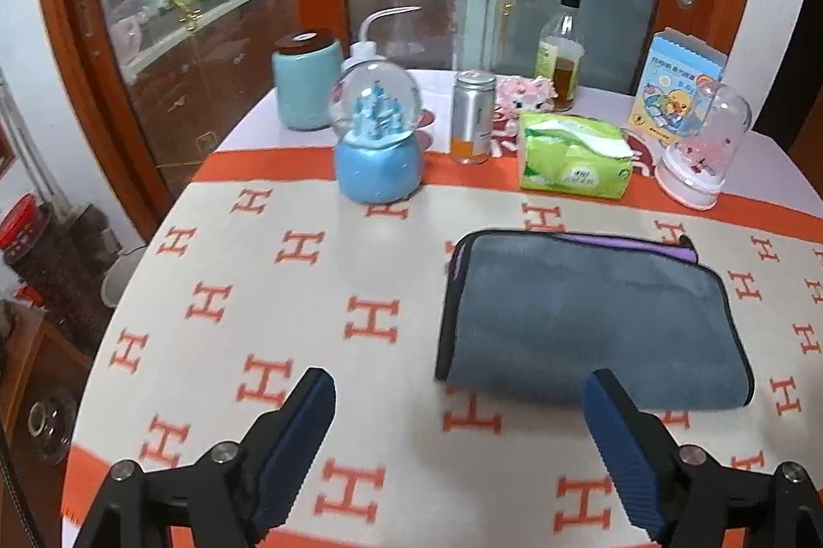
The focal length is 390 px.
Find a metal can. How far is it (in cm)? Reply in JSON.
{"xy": [472, 108], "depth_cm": 42.9}
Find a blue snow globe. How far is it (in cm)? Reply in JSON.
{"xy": [377, 99], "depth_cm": 35.9}
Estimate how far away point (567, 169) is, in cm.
42.2
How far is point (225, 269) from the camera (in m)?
0.360
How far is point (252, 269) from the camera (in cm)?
36.3
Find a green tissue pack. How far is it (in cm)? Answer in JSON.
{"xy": [564, 154], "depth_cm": 41.6}
